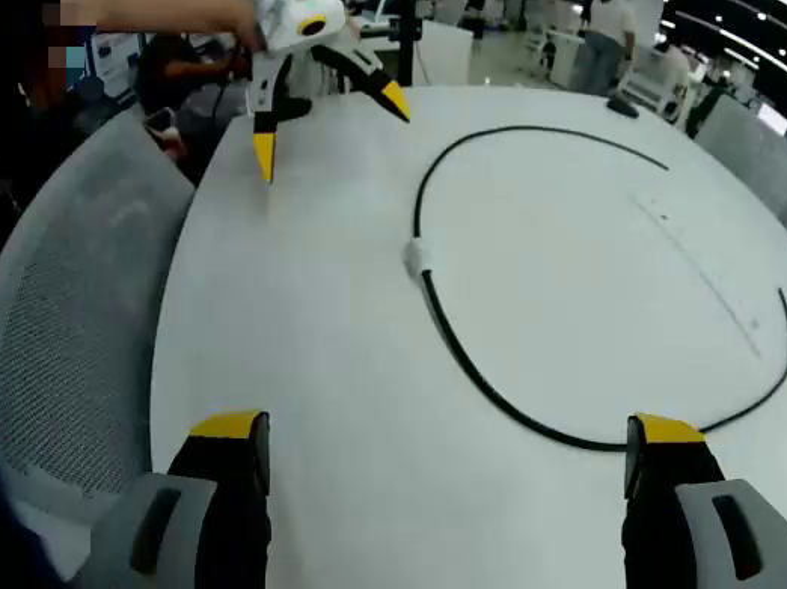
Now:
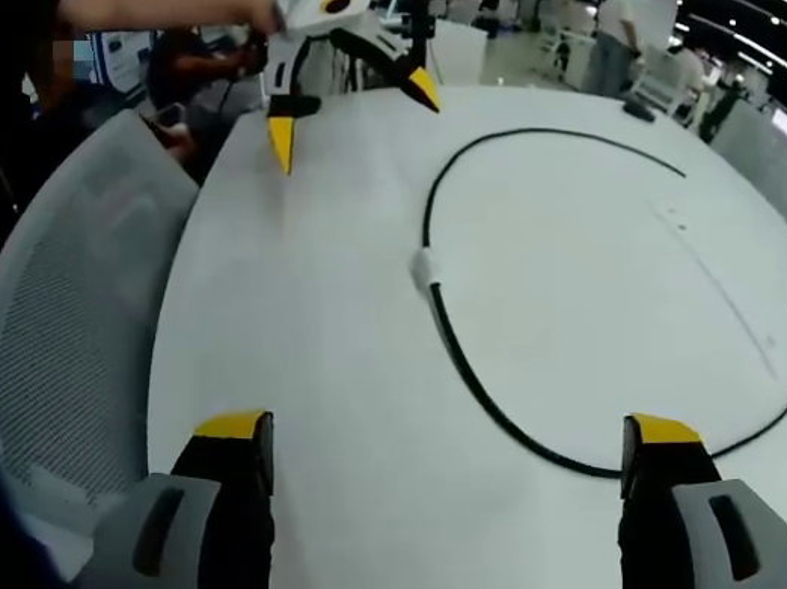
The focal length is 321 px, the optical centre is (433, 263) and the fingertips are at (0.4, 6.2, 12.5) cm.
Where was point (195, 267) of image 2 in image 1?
[191, 267]
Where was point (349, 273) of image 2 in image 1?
[341, 263]
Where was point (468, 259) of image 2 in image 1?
[458, 250]
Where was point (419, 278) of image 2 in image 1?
[411, 267]
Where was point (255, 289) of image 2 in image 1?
[248, 281]
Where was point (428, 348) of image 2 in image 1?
[421, 334]
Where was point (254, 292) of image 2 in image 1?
[246, 284]
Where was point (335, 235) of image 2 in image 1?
[327, 228]
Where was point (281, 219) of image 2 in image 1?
[274, 217]
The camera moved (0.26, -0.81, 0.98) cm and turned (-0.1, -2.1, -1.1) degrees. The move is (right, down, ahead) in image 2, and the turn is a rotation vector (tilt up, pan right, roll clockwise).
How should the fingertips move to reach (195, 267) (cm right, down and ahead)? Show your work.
Same point in image 1: (191, 267)
Lens distortion: too large to triangulate
Estimated depth ~ 24.6 cm
Right of the camera ~ -22.9 cm
Down from the camera ~ 0.3 cm
From the fingertips = (right, down, depth) - fingertips = (-22.9, 0.3, 24.6) - (0.4, 6.2, 12.5) = (-23.3, -5.9, 12.1) cm
Would the fingertips close on that exact spot? no
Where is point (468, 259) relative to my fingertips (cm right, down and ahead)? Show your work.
Same point in image 1: (458, 250)
Lens distortion: small
With the camera's turn undone = (458, 250) rotated by (0.1, 2.1, 1.1) degrees = (470, 250)
Shift in y = 250 - 259 = -9 px, too small to triangulate
Estimated depth ~ 27.1 cm
Right of the camera = (x - centre x) * depth / focal length = (468 - 433) * 27.1 / 321 = 3.0 cm
Down from the camera = (y - centre y) * depth / focal length = (259 - 263) * 27.1 / 321 = -0.3 cm
From the fingertips = (right, down, depth) - fingertips = (3.0, -0.3, 27.1) - (0.4, 6.2, 12.5) = (2.6, -6.5, 14.6) cm
Would the fingertips close on that exact spot? no
